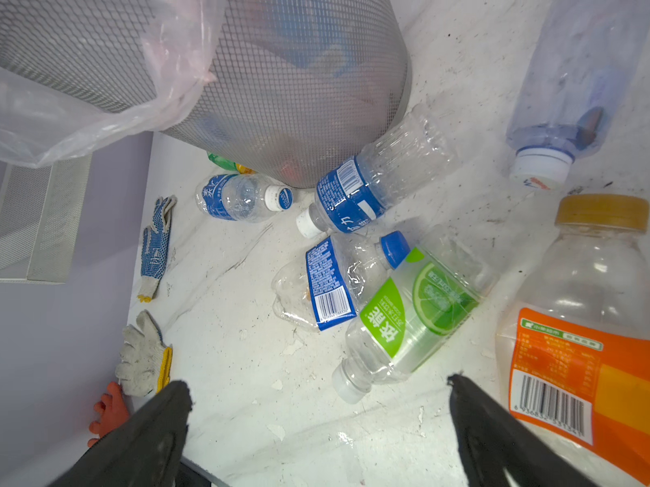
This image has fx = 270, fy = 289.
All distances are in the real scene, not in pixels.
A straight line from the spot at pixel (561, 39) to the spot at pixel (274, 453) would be 44.4 cm long.
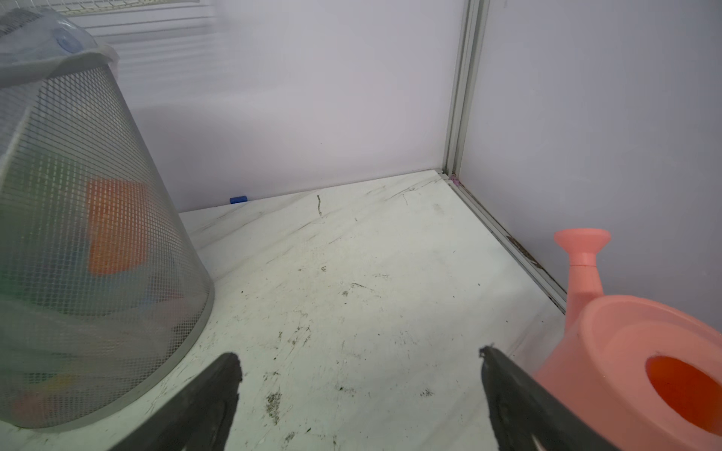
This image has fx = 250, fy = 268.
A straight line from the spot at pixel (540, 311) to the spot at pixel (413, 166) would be 39.7 cm long.
